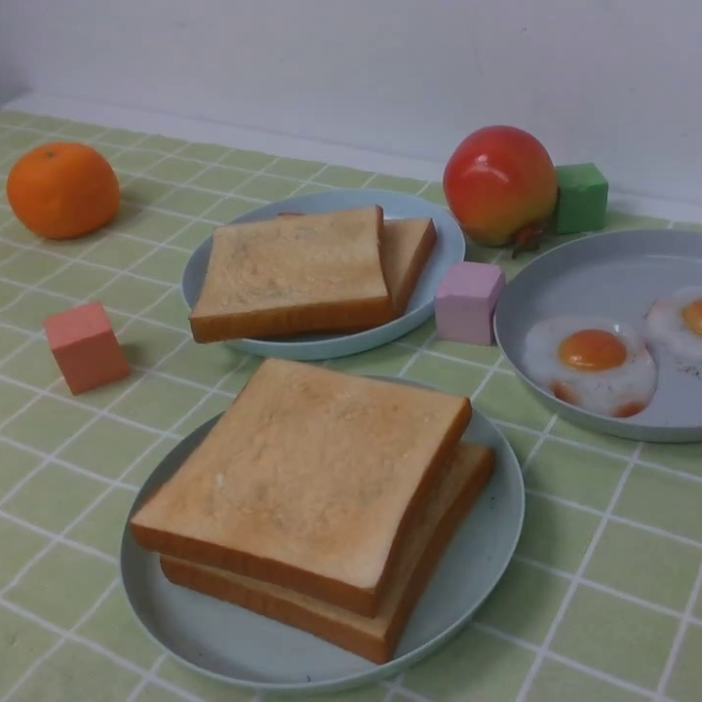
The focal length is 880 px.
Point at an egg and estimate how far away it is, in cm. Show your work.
Pixel: (585, 352)
Opposite edges: (524, 346), (656, 380)
Size in the image = sqrt((656 - 524)^2 + (380 - 346)^2) = 136 px
Physical size ≈ 7.7 cm
Depth = focal length * physical size / size in the image = 880 * 7.7 / 136 = 49.8 cm
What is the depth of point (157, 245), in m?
0.66
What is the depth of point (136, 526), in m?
0.38
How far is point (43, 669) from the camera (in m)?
0.38
